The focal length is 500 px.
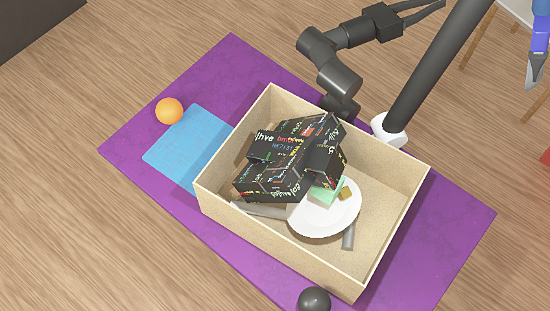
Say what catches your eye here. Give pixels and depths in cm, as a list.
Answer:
- block (344, 193): 110.3 cm
- box (292, 166): 96.3 cm
- plate (323, 215): 112.4 cm

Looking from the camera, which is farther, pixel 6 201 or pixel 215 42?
pixel 215 42

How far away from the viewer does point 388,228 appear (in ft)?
3.819

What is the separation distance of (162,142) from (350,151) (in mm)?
470

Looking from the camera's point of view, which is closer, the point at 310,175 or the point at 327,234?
the point at 310,175

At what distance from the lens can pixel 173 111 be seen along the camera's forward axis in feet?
4.065

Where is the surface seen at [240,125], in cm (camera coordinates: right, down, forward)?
(-7.5, -6.6, 110.3)

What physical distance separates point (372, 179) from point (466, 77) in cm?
142.5

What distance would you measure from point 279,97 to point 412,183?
361 millimetres

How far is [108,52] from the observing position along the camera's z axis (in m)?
2.438

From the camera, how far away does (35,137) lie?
2216 mm

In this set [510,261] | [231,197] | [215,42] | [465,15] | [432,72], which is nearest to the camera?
[465,15]

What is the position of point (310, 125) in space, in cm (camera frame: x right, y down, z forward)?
(7.6, -6.4, 105.8)

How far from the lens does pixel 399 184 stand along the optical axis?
1.176 metres

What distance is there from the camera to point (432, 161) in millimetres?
2187

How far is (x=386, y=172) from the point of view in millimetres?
1165

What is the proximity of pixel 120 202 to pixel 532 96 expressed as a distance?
1.925 metres

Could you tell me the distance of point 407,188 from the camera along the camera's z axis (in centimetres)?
117.1
